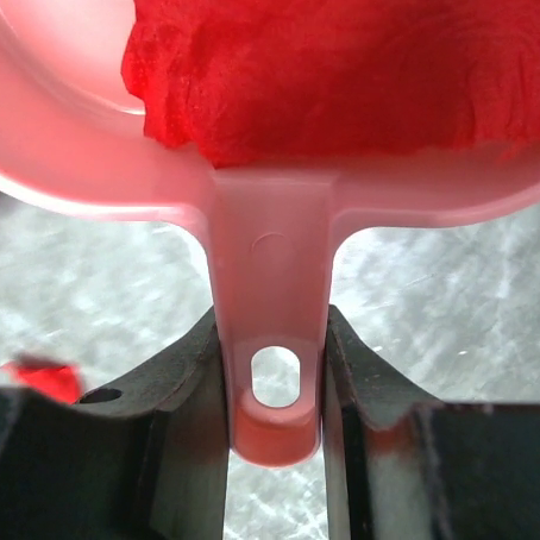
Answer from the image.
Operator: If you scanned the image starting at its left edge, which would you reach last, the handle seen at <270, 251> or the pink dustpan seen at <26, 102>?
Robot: the handle
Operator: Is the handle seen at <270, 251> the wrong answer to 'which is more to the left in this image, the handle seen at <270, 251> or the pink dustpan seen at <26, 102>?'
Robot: yes
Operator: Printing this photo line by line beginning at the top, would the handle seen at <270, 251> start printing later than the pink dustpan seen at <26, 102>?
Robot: yes
